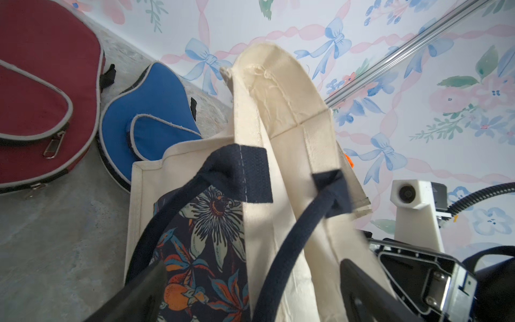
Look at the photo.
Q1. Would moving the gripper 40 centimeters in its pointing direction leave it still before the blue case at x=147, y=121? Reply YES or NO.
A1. NO

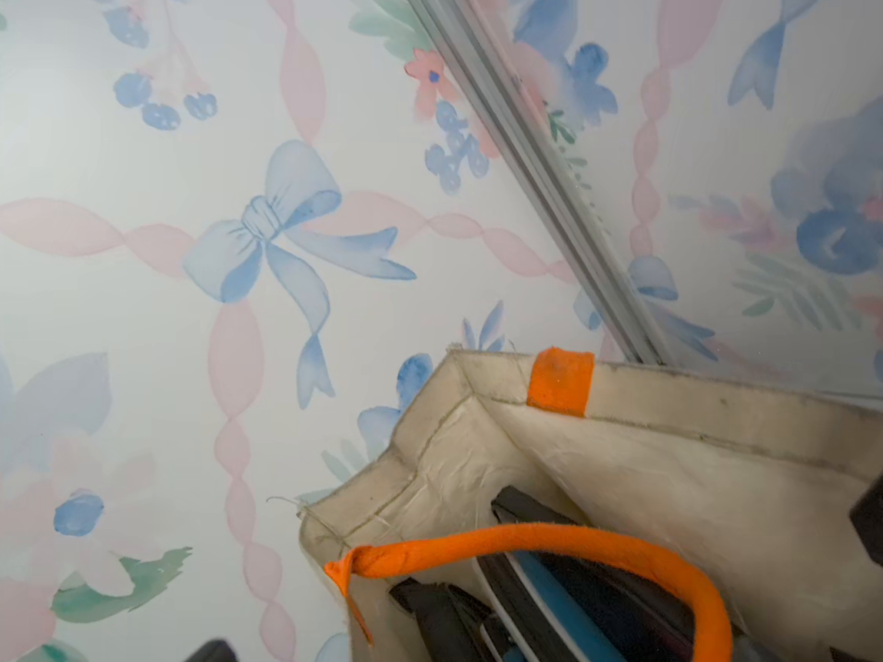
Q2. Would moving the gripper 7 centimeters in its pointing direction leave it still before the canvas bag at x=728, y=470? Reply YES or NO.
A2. YES

